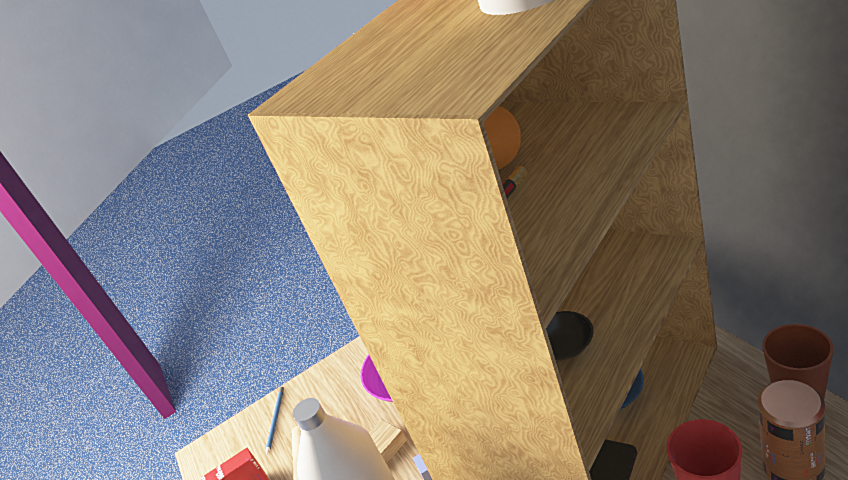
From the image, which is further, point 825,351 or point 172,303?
point 172,303

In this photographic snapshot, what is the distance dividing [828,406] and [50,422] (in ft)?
9.615

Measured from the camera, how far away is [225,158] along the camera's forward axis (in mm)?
4594

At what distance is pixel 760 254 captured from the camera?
1259 mm

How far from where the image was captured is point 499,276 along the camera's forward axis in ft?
1.888

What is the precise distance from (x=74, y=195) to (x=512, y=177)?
434.6cm

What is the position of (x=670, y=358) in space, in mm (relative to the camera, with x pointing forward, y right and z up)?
(1029, 354, -170)

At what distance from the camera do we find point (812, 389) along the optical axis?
785mm

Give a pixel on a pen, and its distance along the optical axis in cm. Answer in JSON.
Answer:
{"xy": [274, 419], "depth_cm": 118.3}

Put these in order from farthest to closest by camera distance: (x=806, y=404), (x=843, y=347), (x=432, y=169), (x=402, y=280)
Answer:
(x=843, y=347) → (x=806, y=404) → (x=402, y=280) → (x=432, y=169)

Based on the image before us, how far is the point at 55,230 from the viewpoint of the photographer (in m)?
2.539

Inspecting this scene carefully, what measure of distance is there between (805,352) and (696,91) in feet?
1.585

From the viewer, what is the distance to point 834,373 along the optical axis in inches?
49.44

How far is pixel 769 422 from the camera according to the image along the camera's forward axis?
2.557ft

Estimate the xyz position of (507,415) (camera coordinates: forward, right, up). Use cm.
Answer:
(71.0, 8.3, -17.4)

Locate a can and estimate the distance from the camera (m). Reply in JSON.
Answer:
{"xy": [792, 431], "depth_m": 0.765}

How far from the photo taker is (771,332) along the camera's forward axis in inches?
34.71

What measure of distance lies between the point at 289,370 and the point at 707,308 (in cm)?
199.8

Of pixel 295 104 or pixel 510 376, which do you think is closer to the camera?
pixel 295 104
